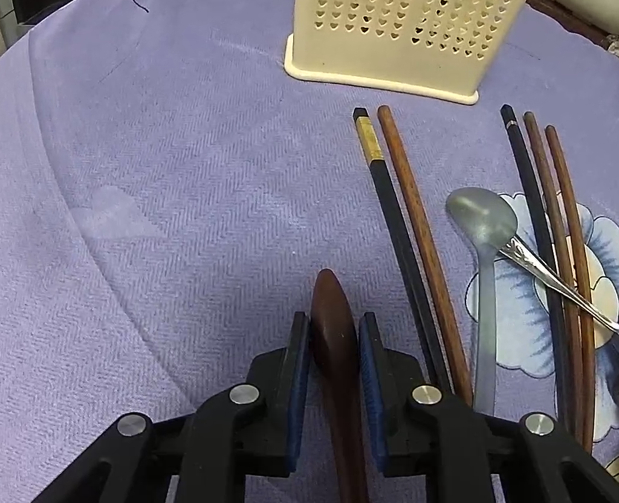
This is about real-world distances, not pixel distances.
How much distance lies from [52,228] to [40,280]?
26mm

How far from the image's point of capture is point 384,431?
0.071 metres

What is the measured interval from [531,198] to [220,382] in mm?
177

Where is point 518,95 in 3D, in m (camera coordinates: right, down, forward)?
(0.160, -0.118, 0.235)

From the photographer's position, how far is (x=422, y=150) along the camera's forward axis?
0.186 metres

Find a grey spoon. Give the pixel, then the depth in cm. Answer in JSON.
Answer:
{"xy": [484, 231], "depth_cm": 16.0}

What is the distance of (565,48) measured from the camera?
0.317 metres

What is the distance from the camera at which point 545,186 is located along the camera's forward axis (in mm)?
182

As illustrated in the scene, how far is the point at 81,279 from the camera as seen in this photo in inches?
5.07

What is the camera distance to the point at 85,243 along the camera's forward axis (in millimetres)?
136

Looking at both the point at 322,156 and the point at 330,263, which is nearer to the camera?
the point at 330,263

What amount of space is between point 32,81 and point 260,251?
0.218 meters

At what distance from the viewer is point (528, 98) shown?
0.235m

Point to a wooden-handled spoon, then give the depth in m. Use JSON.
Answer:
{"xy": [342, 393], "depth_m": 0.115}

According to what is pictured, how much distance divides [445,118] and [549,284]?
116 mm

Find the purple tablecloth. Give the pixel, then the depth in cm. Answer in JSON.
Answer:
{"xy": [121, 199], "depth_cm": 15.0}

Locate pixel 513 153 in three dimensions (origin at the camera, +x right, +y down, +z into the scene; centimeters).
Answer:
(12.4, -5.9, 19.7)

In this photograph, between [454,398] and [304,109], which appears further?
[304,109]

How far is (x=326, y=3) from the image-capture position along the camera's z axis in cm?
16.7

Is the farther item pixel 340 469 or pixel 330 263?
pixel 330 263

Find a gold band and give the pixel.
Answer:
[369,139]
